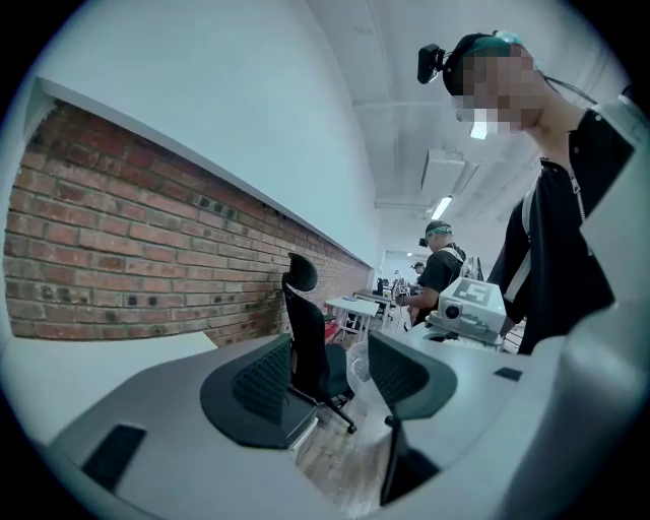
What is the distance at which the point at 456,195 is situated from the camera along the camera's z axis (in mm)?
2159

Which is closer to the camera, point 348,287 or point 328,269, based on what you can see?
point 328,269

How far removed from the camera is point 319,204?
1.115 m

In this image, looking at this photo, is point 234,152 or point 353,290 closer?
point 234,152

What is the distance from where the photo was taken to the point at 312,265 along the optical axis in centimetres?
73.5

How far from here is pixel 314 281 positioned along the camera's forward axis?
0.721m

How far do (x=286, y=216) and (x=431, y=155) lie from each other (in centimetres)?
211.6

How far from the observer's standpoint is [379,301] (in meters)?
3.161

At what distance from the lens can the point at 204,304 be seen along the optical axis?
0.562 meters

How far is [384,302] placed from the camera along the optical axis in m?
3.112

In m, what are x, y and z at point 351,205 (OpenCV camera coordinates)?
(0.302, -0.661, 1.865)

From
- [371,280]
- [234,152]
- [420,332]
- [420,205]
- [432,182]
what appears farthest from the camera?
[371,280]

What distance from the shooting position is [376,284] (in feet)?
16.264

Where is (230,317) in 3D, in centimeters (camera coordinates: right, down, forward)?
(-50.8, 30.9, 68.8)

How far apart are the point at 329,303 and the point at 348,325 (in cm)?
53.7

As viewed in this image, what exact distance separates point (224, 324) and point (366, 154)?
2.819 m

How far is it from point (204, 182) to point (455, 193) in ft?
10.848
